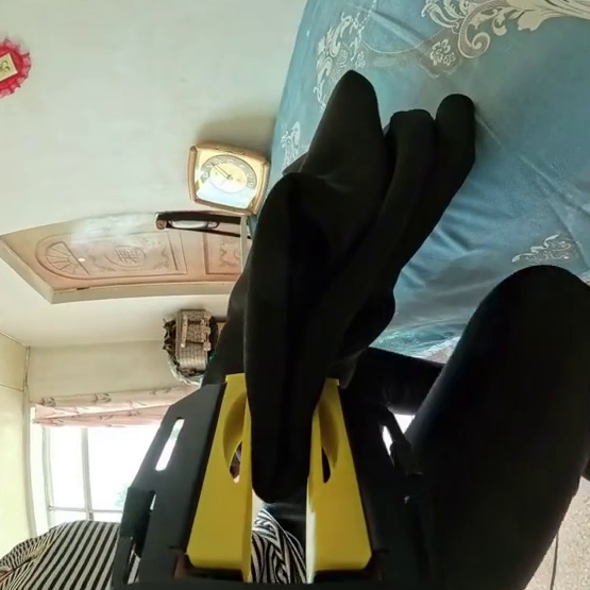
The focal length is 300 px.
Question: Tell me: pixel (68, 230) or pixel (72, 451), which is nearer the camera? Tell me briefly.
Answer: pixel (68, 230)

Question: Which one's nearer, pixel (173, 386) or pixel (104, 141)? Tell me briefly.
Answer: Pixel (104, 141) is in front.

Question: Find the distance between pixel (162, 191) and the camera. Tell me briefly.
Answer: Somewhere near 1.55 meters.

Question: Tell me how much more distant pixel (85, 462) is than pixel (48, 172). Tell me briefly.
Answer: Pixel (85, 462) is 1.58 meters farther back.

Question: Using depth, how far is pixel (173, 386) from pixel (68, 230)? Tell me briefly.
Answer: Estimated: 2.18 meters.

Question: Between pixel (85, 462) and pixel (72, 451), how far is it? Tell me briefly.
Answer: That's roughly 0.26 meters.

